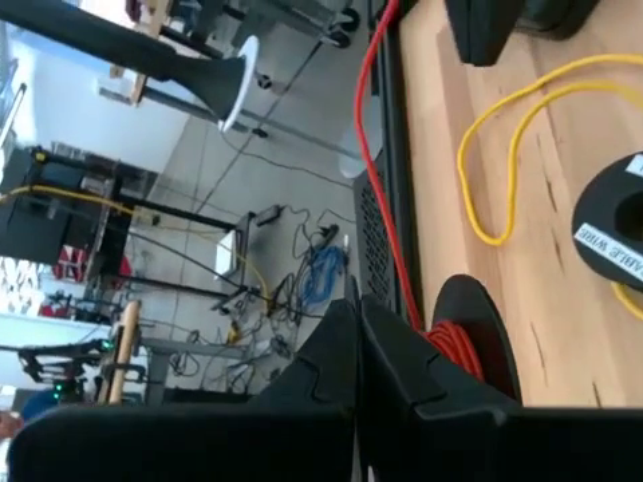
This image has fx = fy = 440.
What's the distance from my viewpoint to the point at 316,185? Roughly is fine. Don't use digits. Two hundred thirty-three centimetres.
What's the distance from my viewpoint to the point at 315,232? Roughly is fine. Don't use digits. Two hundred nineteen centimetres.
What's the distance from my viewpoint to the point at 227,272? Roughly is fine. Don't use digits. Two hundred seventy-five centimetres.
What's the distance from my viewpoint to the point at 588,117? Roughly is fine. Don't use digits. Twenty-eight centimetres.
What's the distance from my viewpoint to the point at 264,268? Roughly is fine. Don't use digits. Two hundred sixty-eight centimetres.
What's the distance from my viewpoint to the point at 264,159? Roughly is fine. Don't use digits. Three hundred seventeen centimetres.
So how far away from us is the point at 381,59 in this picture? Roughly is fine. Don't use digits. Fifty centimetres.
